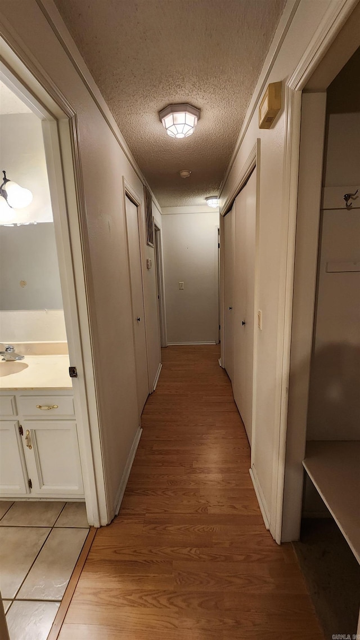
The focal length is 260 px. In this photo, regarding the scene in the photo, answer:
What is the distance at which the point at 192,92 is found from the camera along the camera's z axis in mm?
1474

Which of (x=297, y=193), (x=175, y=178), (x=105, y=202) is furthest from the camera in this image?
(x=175, y=178)

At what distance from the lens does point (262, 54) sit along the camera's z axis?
1.22m

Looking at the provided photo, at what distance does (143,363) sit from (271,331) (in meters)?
1.63

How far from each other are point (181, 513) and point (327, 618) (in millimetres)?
759

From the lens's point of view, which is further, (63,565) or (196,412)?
(196,412)

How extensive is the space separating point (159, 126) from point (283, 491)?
2.30m

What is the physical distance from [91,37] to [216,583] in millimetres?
2416

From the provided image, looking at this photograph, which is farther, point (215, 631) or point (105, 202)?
point (105, 202)

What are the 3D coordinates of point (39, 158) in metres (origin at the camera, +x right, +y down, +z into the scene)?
(-0.90, -1.03, 1.68)

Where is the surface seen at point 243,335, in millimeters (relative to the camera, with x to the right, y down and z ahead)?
(526, 130, 2174)

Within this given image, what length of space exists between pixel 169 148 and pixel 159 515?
2.60 metres

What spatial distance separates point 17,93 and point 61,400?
1317 millimetres

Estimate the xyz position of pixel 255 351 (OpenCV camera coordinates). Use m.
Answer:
(0.47, 0.20, 1.66)

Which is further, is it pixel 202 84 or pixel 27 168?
pixel 27 168

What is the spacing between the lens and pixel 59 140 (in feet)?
3.60

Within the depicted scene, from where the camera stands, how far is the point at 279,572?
122cm

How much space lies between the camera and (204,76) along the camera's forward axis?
4.44 feet

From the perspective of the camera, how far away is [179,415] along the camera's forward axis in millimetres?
2549

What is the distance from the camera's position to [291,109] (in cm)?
98

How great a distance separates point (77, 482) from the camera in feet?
5.00

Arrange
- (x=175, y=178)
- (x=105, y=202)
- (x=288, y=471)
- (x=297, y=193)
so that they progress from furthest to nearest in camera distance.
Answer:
(x=175, y=178)
(x=105, y=202)
(x=288, y=471)
(x=297, y=193)

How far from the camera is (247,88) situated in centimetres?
146
